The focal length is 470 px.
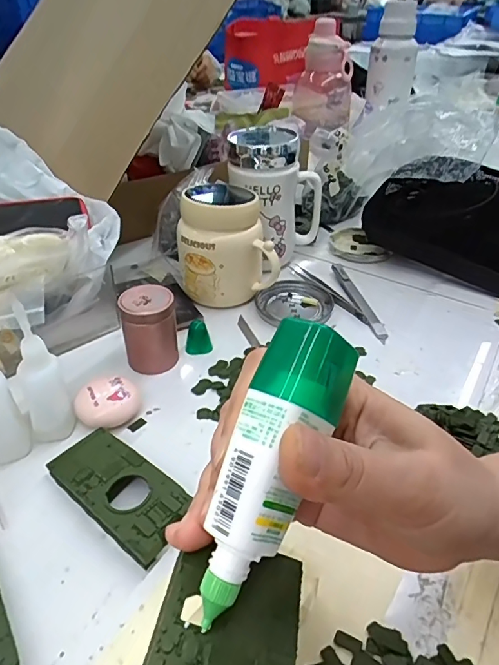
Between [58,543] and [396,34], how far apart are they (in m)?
1.169

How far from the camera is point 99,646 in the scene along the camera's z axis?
0.245 meters

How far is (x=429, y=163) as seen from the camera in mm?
505

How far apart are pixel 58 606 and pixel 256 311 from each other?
300mm

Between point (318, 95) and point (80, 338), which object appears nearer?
point (80, 338)

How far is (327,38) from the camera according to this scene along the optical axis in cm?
77.4

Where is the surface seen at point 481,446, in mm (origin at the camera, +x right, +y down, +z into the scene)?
(166, 82, 338)

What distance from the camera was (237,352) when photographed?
433 millimetres

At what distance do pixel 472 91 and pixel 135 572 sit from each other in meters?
1.560

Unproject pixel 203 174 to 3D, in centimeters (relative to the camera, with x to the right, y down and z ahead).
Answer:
(-5.4, -18.3, 55.0)

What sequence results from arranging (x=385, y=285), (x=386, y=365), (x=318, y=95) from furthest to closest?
(x=318, y=95) > (x=385, y=285) > (x=386, y=365)

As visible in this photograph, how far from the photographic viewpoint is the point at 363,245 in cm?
59.5

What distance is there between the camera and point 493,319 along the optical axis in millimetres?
484

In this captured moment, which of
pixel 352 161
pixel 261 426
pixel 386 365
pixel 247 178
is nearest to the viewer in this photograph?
pixel 261 426

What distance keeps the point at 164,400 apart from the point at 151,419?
0.068ft

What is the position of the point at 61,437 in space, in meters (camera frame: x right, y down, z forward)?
(-0.139, 0.078, 0.350)

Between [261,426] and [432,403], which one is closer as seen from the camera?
[261,426]

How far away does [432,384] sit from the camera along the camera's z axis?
15.97 inches

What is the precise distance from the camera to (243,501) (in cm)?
14.4

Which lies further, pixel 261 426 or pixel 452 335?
pixel 452 335

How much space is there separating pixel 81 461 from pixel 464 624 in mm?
248

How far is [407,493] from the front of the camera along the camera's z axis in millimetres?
153

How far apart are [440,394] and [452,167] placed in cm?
24.3
